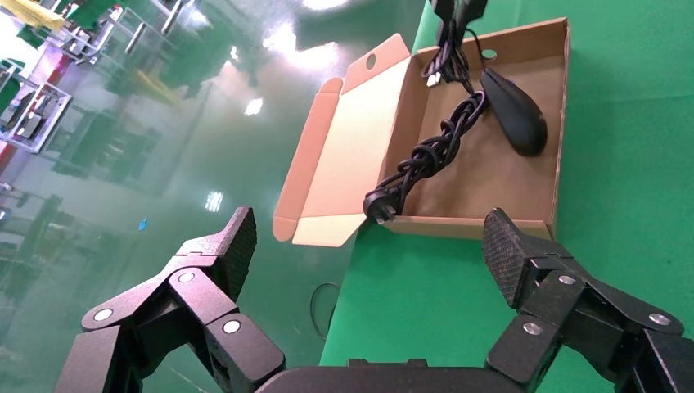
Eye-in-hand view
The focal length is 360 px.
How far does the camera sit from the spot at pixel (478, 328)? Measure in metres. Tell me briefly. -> 0.350 m or so.
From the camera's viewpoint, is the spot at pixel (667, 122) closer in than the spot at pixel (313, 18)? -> yes
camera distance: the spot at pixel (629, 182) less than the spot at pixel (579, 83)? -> yes
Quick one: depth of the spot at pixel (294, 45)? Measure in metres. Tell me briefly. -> About 2.232 m.
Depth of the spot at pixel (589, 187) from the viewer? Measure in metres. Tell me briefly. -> Approximately 0.342 m.
